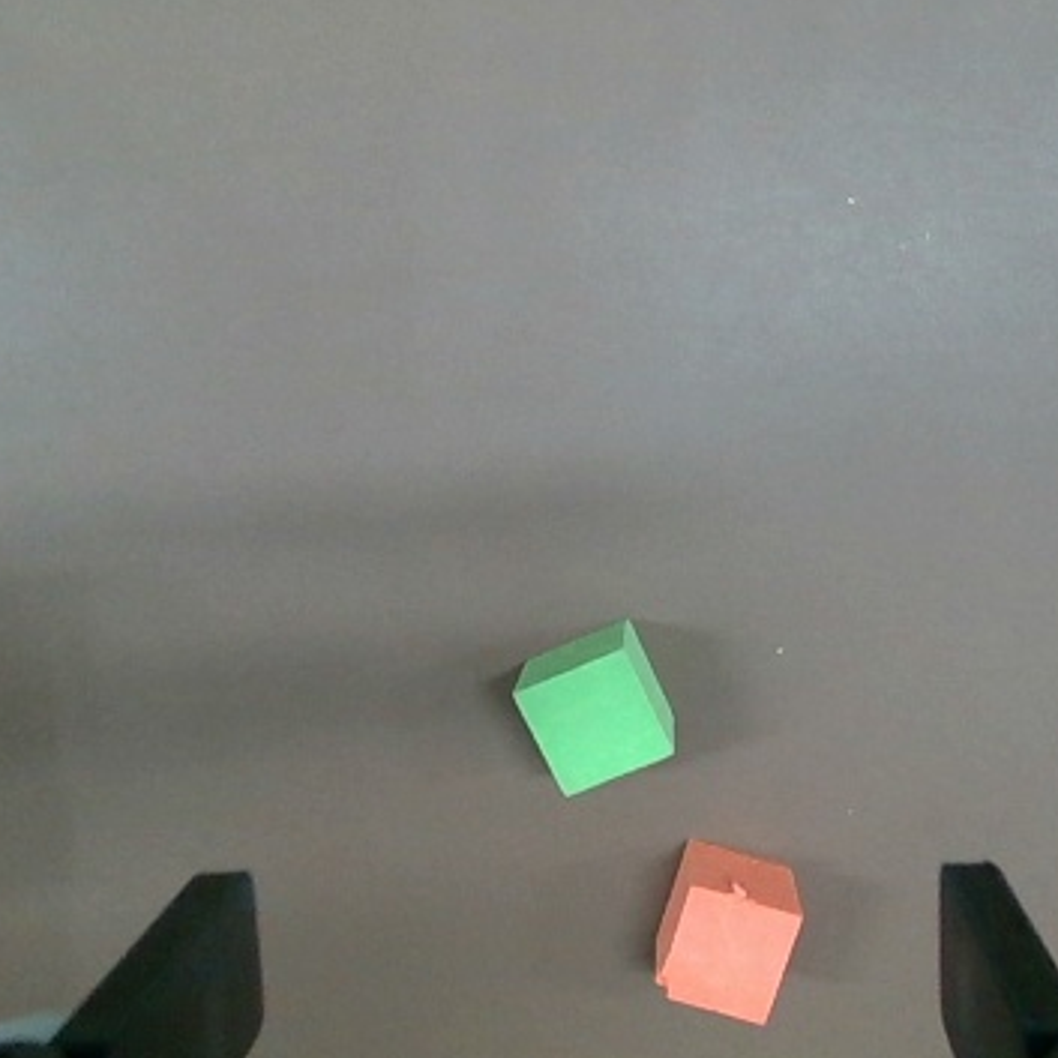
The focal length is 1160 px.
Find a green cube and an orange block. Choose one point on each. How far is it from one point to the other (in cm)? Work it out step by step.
Green cube: at (594, 708), depth ≈ 56.8 cm
Orange block: at (735, 918), depth ≈ 58.0 cm
Offset across the image ≈ 12.9 cm
Depth offset = 58.0 - 56.8 = 1.2 cm
Distance = √(offset across the image² + depth offset²) = √(12.9² + 1.2²) = 13.0 cm
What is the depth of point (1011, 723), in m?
0.63
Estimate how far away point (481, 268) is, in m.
0.60
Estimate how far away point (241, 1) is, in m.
0.59
